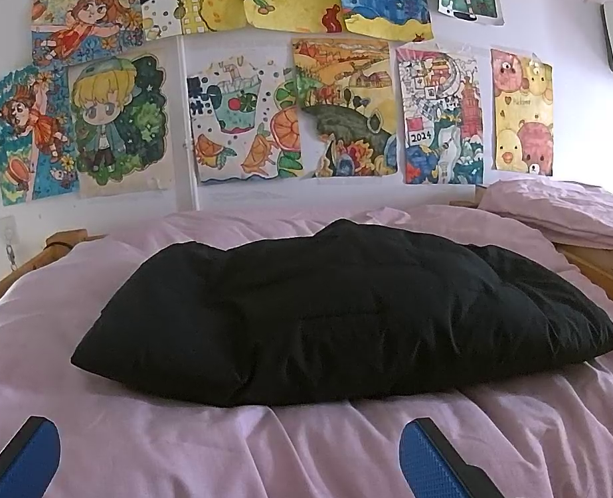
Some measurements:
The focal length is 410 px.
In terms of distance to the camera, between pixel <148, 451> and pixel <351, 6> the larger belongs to pixel <351, 6>.
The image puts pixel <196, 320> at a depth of 32.1 centimeters.
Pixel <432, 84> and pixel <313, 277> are 88.1 centimeters apart.
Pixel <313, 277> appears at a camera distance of 35.4 centimeters.
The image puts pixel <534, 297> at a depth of 36.3 centimeters.
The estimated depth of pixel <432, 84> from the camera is 101.0 centimeters.
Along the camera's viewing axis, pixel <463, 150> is 107.7 centimeters out.
